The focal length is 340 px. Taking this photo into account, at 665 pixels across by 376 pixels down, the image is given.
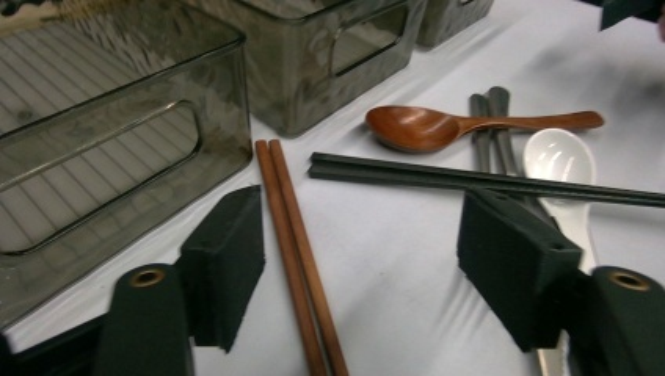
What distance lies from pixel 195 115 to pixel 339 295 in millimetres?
104

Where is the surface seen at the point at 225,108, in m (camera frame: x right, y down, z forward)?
(-0.051, -0.038, 0.162)

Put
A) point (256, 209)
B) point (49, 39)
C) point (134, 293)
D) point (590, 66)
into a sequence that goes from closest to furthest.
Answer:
point (134, 293) < point (256, 209) < point (49, 39) < point (590, 66)

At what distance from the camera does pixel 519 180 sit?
19.7cm

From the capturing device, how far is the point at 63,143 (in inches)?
4.36

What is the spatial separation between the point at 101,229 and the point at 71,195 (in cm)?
5.5

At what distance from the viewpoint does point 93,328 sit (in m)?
0.06

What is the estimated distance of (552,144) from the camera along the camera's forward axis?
0.714ft

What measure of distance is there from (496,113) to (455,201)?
0.315 feet

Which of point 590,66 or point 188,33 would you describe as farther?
point 590,66

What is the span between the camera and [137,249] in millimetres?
163

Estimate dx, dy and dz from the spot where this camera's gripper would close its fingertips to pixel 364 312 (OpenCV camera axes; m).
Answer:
(0.005, 0.049, 0.041)

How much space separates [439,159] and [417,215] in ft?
0.17

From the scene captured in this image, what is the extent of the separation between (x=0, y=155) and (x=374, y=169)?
0.16 metres

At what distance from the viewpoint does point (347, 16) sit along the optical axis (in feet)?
0.62

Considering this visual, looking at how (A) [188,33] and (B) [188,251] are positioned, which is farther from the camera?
(A) [188,33]

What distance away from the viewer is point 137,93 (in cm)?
12.2

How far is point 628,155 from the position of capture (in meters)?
0.25

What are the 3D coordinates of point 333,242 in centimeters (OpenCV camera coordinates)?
(0.0, 2.8, 17.7)

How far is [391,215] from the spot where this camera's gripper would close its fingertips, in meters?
0.08

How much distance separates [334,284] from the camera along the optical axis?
162 mm

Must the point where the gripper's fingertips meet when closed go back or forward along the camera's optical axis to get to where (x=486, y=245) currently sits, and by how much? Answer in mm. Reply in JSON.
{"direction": "back", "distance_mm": 28}

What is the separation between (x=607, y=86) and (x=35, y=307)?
17.13 inches

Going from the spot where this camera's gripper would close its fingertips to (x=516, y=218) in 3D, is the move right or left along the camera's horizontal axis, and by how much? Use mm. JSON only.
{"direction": "right", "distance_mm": 33}

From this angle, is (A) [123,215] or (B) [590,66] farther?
(B) [590,66]

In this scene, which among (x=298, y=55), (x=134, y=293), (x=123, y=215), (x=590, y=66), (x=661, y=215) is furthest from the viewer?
(x=590, y=66)

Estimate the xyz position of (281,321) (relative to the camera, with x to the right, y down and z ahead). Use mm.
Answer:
(-22, 59, 149)
